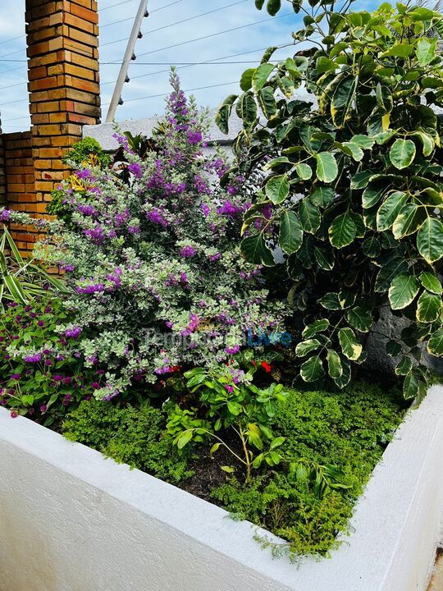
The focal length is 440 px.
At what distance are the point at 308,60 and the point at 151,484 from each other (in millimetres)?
1571

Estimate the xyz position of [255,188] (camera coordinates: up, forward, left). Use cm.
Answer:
(50, 207, -16)

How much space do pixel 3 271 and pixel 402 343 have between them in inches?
86.9

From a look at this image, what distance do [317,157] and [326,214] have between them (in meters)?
0.27

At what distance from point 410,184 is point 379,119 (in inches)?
9.5

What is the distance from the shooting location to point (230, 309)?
1738 millimetres

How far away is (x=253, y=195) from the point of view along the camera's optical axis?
6.29 ft

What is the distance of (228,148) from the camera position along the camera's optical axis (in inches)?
102

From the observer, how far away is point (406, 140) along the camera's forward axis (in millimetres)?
1323

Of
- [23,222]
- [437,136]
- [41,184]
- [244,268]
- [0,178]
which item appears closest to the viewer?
[437,136]

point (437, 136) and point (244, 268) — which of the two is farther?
point (244, 268)

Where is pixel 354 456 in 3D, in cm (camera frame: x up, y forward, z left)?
(-52, 141, -43)

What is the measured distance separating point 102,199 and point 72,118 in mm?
1847

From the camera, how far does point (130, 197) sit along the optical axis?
187cm

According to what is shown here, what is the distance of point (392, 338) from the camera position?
2.21m

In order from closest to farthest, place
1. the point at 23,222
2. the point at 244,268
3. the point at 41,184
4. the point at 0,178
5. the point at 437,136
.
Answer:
the point at 437,136, the point at 244,268, the point at 23,222, the point at 41,184, the point at 0,178

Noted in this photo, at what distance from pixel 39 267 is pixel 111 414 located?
6.01ft

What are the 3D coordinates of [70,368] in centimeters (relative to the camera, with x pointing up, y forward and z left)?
(-32, 191, 65)

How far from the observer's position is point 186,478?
4.47 ft

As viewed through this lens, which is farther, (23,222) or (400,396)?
(23,222)

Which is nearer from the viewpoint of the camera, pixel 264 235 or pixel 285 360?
pixel 264 235

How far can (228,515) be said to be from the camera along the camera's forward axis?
1146 mm

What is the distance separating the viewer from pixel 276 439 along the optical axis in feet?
4.38
